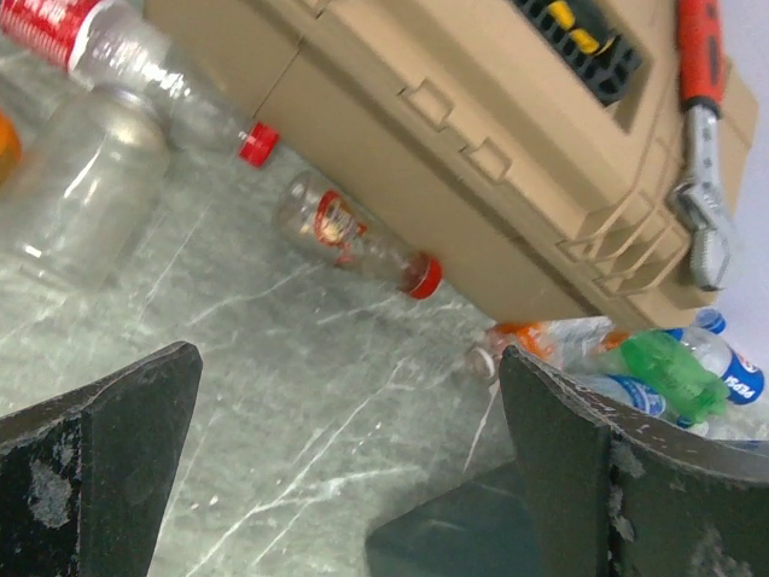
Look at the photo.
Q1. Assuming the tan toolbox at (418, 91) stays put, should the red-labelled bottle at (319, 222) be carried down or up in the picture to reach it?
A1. up

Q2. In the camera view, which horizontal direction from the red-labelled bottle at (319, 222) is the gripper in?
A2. right

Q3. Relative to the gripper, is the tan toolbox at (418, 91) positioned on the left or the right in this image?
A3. right

